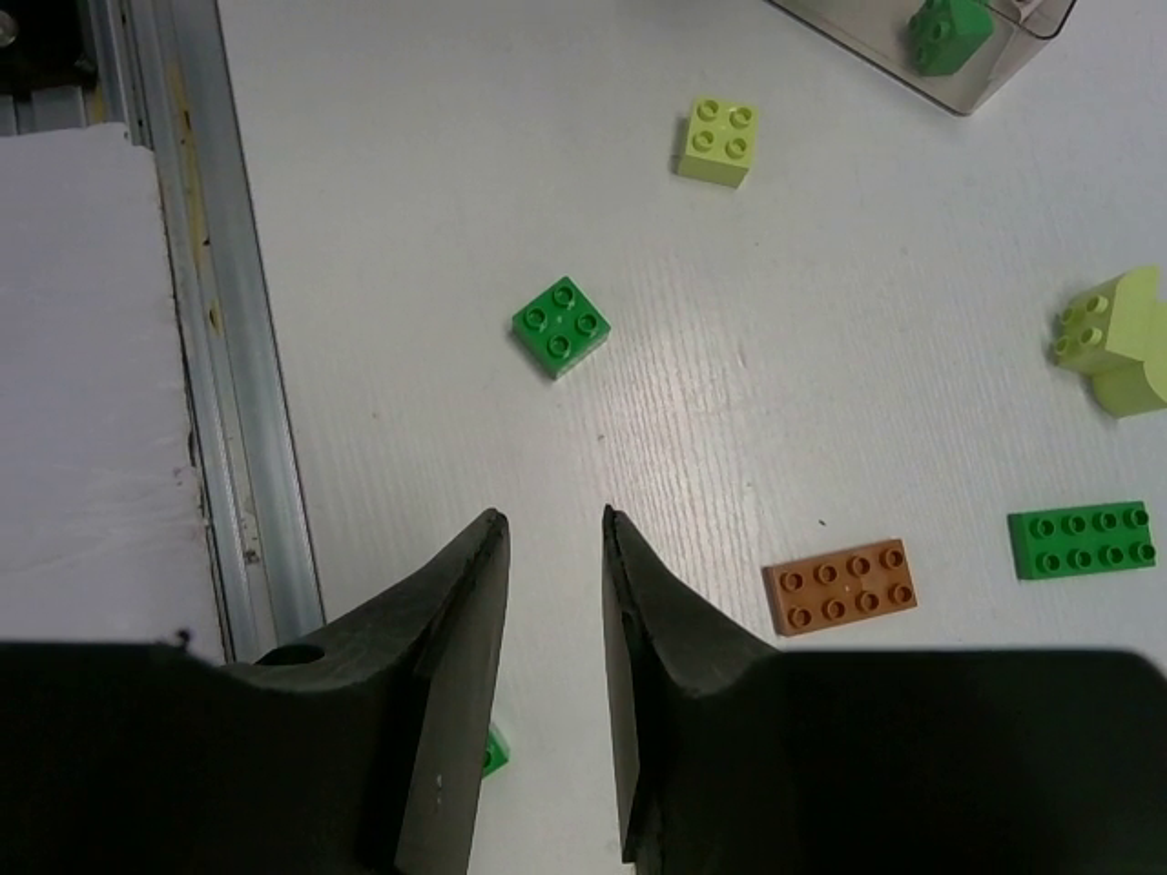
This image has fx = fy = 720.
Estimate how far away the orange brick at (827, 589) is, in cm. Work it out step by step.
Actual size ~ 6.6 cm
Opposite edges: (771, 603), (908, 571)
Size in the image = sqrt((908 - 771)**2 + (603 - 571)**2) = 141 px
Distance = focal length * actual size / size in the image = 720 * 6.6 / 141 = 33.7 cm
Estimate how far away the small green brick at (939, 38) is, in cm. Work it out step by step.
Actual size ~ 3.8 cm
Opposite edges: (908, 38), (989, 38)
Size in the image = 989 - 908 = 81 px
Distance = focal length * actual size / size in the image = 720 * 3.8 / 81 = 33.8 cm
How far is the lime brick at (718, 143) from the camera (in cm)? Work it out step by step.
Actual size ~ 3.7 cm
Opposite edges: (710, 182), (728, 102)
Size in the image = sqrt((728 - 710)**2 + (182 - 102)**2) = 82 px
Distance = focal length * actual size / size in the image = 720 * 3.7 / 82 = 32.5 cm
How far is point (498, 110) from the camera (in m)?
0.347
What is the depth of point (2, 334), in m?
0.309
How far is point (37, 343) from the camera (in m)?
0.310
